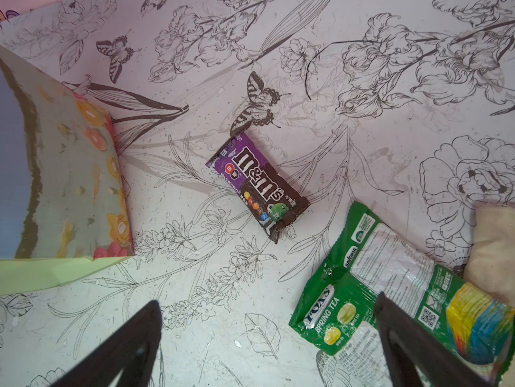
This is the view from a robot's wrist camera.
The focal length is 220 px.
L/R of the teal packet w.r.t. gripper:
Right.
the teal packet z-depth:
7.9 in.
